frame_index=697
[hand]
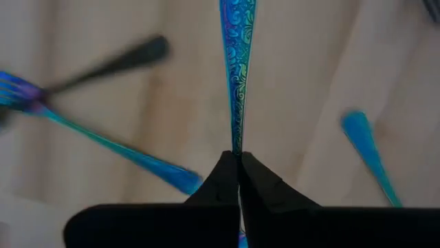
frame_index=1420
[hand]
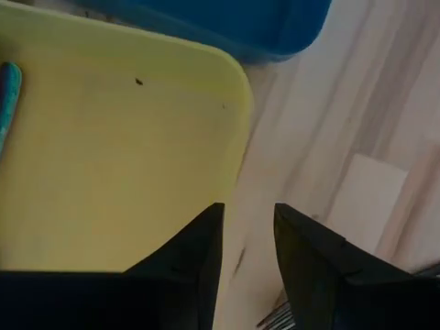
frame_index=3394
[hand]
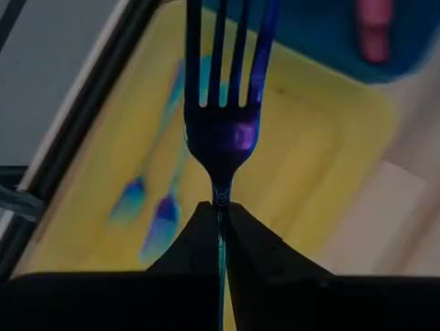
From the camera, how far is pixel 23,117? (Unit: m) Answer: about 1.146m
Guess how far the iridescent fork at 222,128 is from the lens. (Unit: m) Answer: about 0.096m
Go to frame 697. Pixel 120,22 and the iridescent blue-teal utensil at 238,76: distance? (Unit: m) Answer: about 0.122m
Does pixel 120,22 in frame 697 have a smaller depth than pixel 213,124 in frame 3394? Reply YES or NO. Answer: NO
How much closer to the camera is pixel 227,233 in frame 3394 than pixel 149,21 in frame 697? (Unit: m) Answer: 0.075m
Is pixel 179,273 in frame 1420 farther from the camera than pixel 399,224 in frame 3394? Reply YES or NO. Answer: NO
